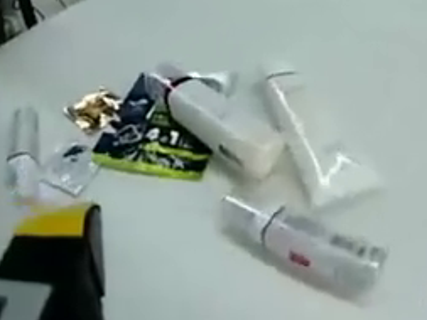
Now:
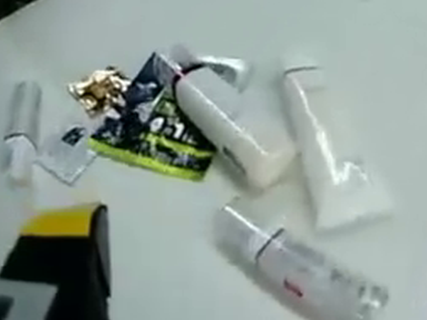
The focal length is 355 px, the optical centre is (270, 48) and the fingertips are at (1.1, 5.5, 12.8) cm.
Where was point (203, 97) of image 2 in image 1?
[195, 105]
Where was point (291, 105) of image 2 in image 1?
[273, 105]
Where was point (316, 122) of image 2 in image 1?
[295, 117]
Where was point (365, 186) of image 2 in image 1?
[351, 166]
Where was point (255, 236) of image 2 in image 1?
[257, 218]
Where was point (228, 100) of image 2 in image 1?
[218, 105]
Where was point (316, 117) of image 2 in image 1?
[295, 112]
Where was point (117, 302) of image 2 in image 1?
[111, 300]
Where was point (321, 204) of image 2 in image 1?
[313, 188]
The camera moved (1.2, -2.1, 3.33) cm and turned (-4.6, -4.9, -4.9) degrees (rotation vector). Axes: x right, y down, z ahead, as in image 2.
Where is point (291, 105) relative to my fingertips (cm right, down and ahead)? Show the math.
Same point in image 1: (273, 105)
Lens distortion: small
Without the rotation = (273, 105) rotated by (4.6, 4.9, 4.9) degrees = (300, 78)
Parallax in y = 78 - 105 = -27 px
Pixels from centre = 78 - 48 = 30 px
Depth = (focal length * move down - pixels from centre * move ahead) / parallax = (355 * (-2.1) - 30 * 3.33) / (-27) = (-745.5 - 99.9) / (-27) = -845.4 / (-27) = 31.3 cm
Right of the camera = (x - centre x) * depth / focal length = (291 - 270) * 31.3 / 355 = 1.9 cm
Down from the camera = (y - centre y) * depth / focal length = (105 - 48) * 31.3 / 355 = 5.0 cm
From the fingertips = (right, down, depth) - fingertips = (1.9, 5.0, 31.3) - (1.1, 5.5, 12.8) = (0.8, -0.5, 18.5) cm
Between the fingers? no
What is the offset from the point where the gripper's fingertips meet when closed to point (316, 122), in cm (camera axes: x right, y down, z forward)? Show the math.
Same point in image 1: (295, 117)
Lens distortion: small
Without the rotation = (295, 117) rotated by (4.6, 4.9, 4.9) degrees = (320, 91)
Parallax in y = 91 - 122 = -31 px
Pixels from centre = 91 - 48 = 43 px
Depth = (focal length * move down - pixels from centre * move ahead) / parallax = (355 * (-2.1) - 43 * 3.33) / (-31) = (-745.5 - 143.19) / (-31) = -888.69 / (-31) = 28.7 cm
Right of the camera = (x - centre x) * depth / focal length = (316 - 270) * 28.7 / 355 = 3.7 cm
Down from the camera = (y - centre y) * depth / focal length = (122 - 48) * 28.7 / 355 = 6.0 cm
From the fingertips = (right, down, depth) - fingertips = (3.7, 6.0, 28.7) - (1.1, 5.5, 12.8) = (2.6, 0.5, 15.9) cm
Between the fingers? no
